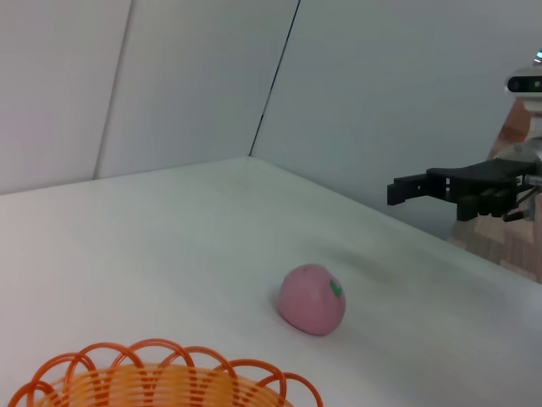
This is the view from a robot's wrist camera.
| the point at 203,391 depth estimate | 30.9 cm |
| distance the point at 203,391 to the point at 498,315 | 46.9 cm |
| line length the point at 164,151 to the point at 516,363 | 51.1 cm |
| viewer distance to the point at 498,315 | 64.5 cm |
